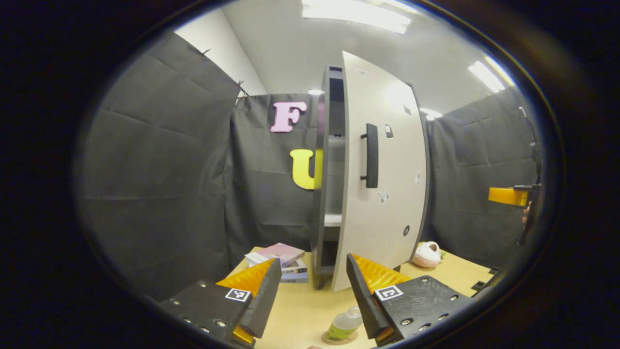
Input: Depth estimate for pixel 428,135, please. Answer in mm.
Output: 1057 millimetres.
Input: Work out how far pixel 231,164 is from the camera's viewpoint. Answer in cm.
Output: Looks like 107.5 centimetres.
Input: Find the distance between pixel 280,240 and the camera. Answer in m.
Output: It's 0.987 metres away.
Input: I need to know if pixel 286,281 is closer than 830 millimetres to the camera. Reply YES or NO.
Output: YES.
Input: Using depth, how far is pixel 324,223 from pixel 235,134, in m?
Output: I get 1.045 metres.
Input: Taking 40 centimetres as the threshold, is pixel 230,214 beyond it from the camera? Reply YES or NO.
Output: YES.
